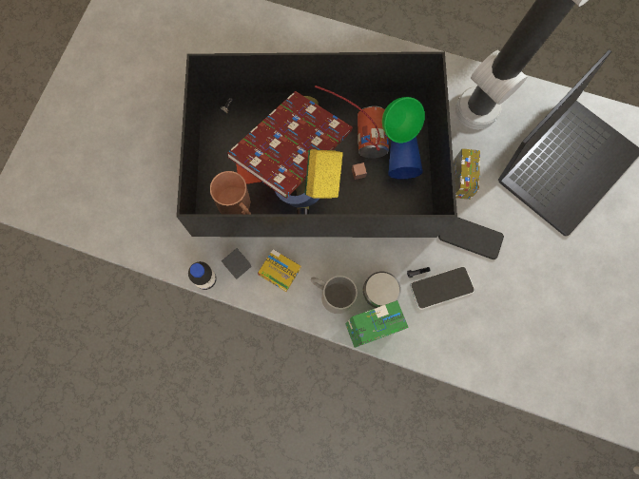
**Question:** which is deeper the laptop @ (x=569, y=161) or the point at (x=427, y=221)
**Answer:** The laptop @ (x=569, y=161)

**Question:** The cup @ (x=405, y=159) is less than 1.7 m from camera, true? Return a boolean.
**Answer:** True

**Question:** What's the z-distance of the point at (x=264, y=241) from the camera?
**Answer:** 1.27 m

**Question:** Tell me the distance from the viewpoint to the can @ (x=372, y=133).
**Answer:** 1.27 m

